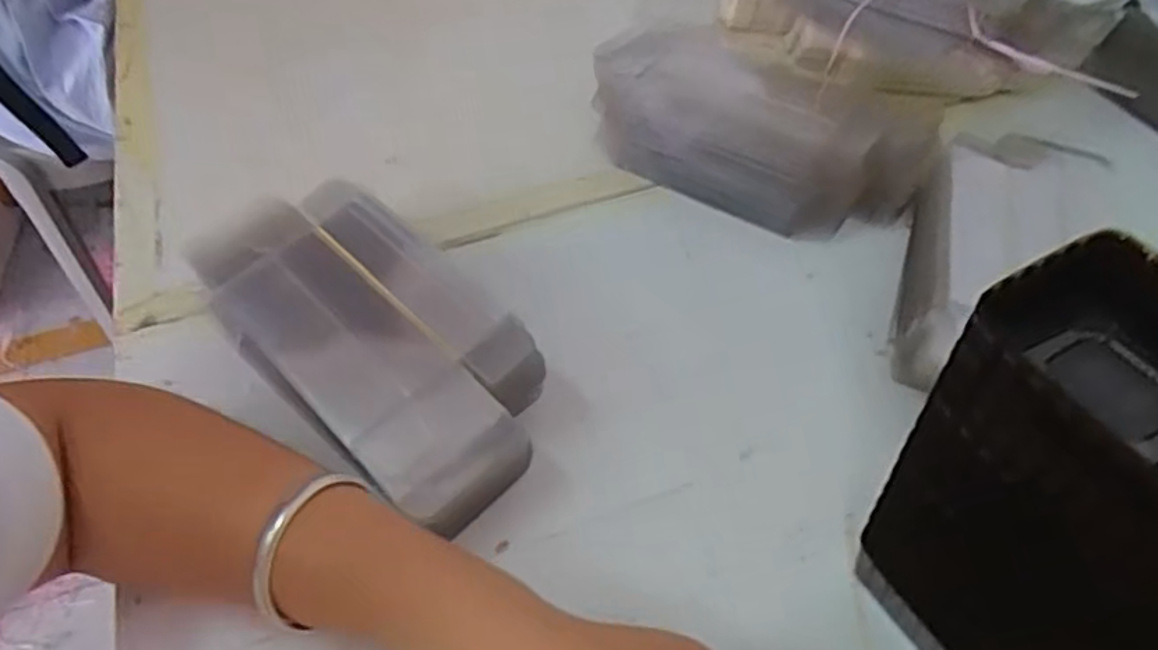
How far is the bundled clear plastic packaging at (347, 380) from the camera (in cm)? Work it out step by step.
Opposite edges: (254, 214), (516, 481)
Real span ~ 17.9 cm
Span in the image = sqrt((516 - 254)**2 + (481 - 214)**2) = 374 px
Focal length ~ 820 px
Depth = focal length * real span / span in the image = 820 * 17.9 / 374 = 39.2 cm
